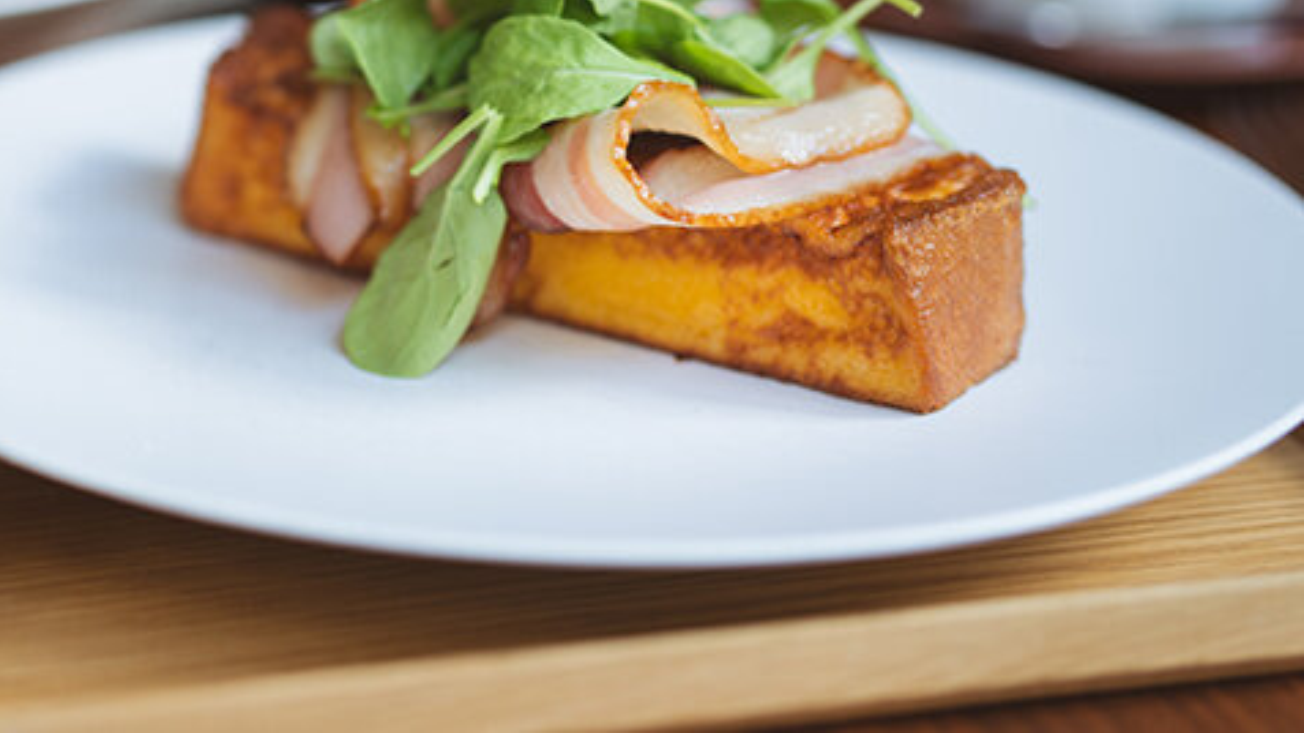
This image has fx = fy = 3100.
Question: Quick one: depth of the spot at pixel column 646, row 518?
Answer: About 44.1 centimeters.

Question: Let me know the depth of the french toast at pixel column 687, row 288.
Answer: About 49.6 centimeters.

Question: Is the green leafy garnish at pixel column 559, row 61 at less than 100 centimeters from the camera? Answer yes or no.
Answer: Yes.

